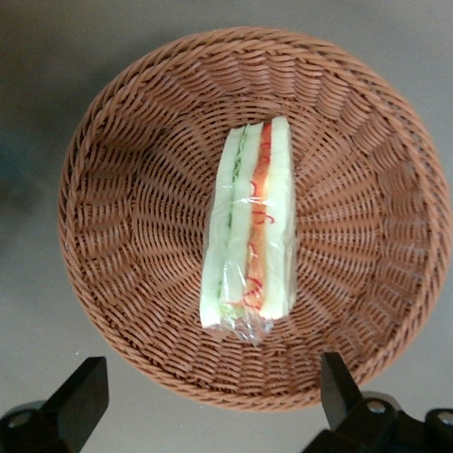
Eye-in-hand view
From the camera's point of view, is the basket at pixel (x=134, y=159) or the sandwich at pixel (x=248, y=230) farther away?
The basket
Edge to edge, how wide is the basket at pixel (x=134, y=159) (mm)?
290 mm
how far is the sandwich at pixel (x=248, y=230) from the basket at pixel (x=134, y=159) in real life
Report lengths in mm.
139 mm
